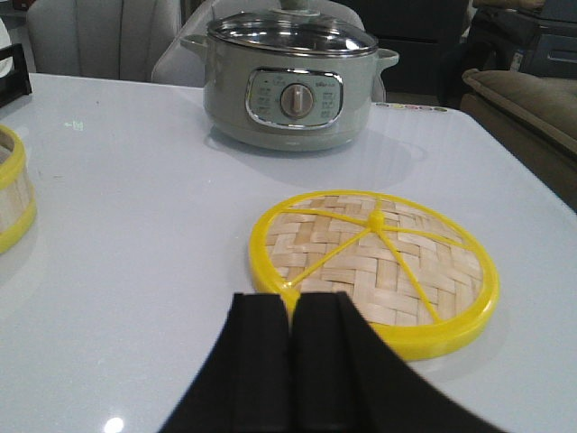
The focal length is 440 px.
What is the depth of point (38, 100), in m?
0.715
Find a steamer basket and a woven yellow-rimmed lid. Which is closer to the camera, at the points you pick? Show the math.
Steamer basket: at (16, 191), depth ≈ 39.4 cm
Woven yellow-rimmed lid: at (416, 274), depth ≈ 35.7 cm
Comparison: 35.7 < 39.4
Closer to the camera: woven yellow-rimmed lid
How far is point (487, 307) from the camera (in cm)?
34.9
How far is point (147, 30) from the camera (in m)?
1.330
